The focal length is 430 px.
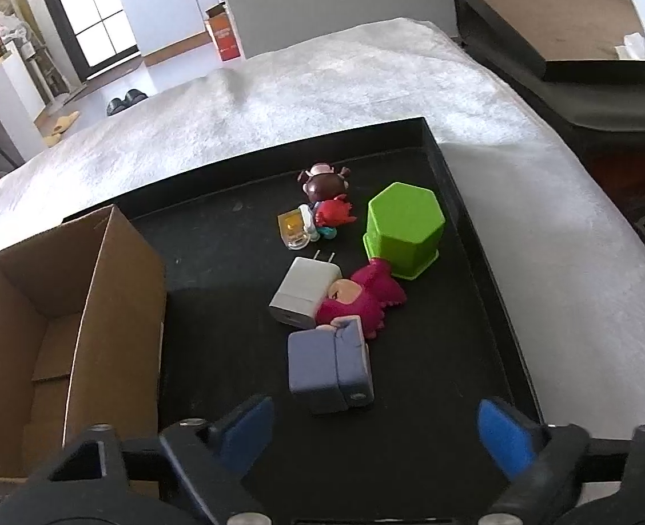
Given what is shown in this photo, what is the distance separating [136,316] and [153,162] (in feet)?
1.119

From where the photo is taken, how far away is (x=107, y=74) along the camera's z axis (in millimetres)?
2735

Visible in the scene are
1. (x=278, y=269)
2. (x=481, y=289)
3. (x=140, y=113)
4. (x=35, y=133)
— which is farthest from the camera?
(x=35, y=133)

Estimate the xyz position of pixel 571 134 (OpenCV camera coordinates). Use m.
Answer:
(0.287, -0.159, 0.425)

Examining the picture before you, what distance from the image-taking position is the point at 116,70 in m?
2.709

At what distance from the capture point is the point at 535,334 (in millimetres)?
246

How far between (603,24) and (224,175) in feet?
2.241

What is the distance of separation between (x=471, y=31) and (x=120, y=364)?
737mm

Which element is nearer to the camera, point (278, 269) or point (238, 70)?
point (278, 269)

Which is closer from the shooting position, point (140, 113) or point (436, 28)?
point (436, 28)

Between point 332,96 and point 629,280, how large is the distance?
411 millimetres

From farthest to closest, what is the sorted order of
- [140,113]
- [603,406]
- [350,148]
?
1. [140,113]
2. [350,148]
3. [603,406]

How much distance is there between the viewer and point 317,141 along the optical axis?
39.0 cm

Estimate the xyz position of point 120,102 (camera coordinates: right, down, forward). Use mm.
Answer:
(-1072, -843, 1951)

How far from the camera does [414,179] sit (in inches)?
14.47

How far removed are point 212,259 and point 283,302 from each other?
104mm

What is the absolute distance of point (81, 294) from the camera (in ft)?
1.108

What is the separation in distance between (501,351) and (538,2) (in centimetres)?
68.4

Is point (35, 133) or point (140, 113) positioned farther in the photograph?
point (35, 133)

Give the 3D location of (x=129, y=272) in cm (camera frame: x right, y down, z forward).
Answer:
(-13.3, 0.4, 27.3)

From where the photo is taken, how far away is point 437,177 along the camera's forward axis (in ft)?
1.157

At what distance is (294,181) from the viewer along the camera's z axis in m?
0.402

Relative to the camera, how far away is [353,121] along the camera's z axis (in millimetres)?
468
